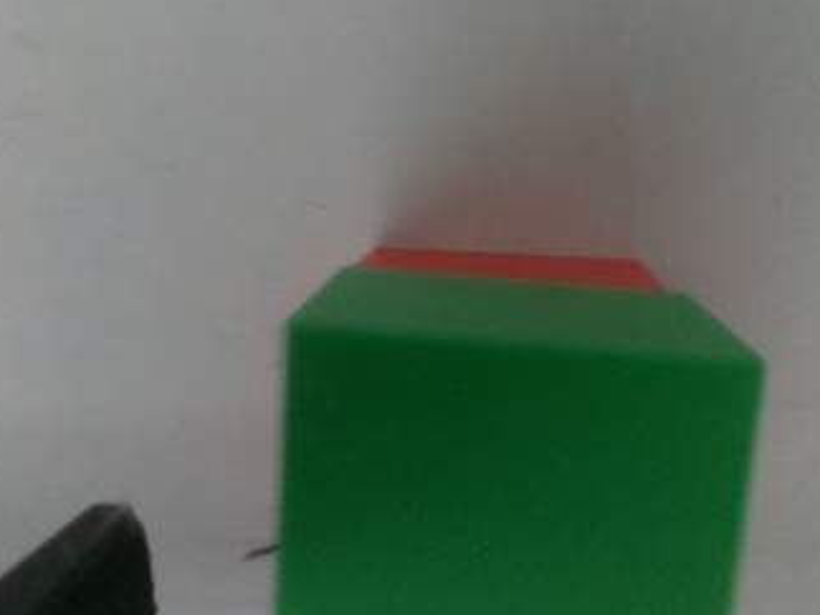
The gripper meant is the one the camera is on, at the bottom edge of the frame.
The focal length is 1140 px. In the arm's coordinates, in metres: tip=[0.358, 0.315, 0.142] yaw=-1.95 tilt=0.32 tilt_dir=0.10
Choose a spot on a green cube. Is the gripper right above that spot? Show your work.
Green cube: pixel (520, 413)
Where the gripper would land: (508, 535)
Error right in the image ≈ 0.001 m
Error up in the image ≈ 0.014 m
Image right, in the arm's axes = (cos(yaw), sin(yaw)) = (cos(-1.95), sin(-1.95)) = (-0.370, -0.929)
Image up, in the arm's axes = (-sin(yaw), cos(yaw)) = (0.929, -0.370)
Move = error right × image right + error up × image up = 0.001 × (-0.370, -0.929) + 0.014 × (0.929, -0.370) = (0.013, -0.006) m
New position = tip + move = (0.358, 0.315) + (0.013, -0.006) = (0.371, 0.309) m
Length of the move = √(0.013² + (-0.006)²) = 0.014 m
Lined up (within 0.02 m)? 0.014 < 0.02, so yes
